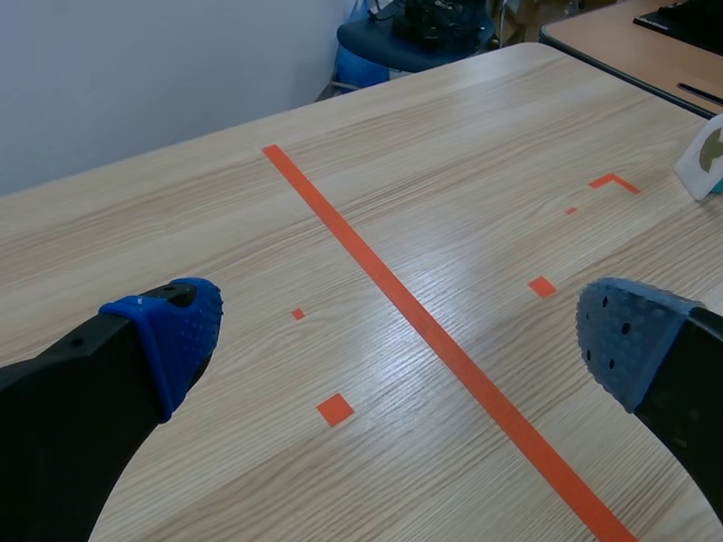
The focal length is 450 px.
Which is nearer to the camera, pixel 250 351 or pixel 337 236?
pixel 250 351

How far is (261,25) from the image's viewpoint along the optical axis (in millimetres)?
1303

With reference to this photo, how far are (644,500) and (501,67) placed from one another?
0.60 meters

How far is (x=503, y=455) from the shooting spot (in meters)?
0.30

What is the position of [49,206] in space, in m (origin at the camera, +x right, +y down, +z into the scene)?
(-0.318, -0.074, 0.443)

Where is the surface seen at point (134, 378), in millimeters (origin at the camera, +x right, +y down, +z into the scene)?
(-45, 19, 86)

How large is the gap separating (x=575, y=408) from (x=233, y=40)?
1297mm

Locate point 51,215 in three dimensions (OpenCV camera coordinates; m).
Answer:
(-0.310, -0.064, 0.435)

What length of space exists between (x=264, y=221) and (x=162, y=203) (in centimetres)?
11.1

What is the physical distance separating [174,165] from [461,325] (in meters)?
0.36

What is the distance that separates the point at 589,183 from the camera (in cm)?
49.5

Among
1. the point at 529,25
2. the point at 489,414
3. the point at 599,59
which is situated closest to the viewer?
the point at 489,414

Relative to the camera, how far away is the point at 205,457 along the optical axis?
29.2cm

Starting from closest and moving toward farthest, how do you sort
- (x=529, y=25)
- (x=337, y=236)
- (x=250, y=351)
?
(x=250, y=351)
(x=337, y=236)
(x=529, y=25)

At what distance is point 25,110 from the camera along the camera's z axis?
863mm

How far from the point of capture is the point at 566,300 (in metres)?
0.39

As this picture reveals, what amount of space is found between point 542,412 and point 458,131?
0.36 metres

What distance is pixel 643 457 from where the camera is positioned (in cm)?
30.1

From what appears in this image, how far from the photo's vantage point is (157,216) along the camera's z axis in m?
0.44

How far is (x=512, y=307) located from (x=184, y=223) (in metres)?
0.32

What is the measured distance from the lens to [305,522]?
27.0 cm

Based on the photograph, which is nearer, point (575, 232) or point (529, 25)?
point (575, 232)
